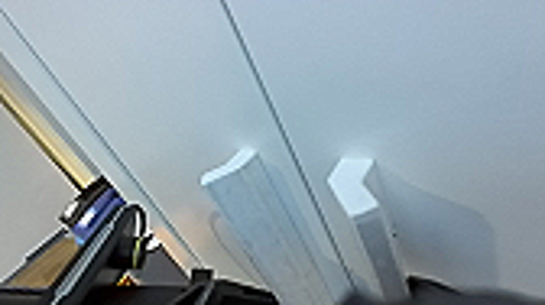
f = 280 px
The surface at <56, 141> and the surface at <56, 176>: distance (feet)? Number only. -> 0.8
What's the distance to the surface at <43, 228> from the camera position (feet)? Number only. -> 5.5
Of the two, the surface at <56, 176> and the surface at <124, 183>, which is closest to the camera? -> surface at <124, 183>
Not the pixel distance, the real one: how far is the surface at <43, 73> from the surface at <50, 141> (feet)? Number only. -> 5.6
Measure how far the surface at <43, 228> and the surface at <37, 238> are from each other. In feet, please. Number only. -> 0.2
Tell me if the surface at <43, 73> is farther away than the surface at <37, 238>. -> no
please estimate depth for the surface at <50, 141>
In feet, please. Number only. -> 5.5
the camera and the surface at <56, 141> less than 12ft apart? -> yes
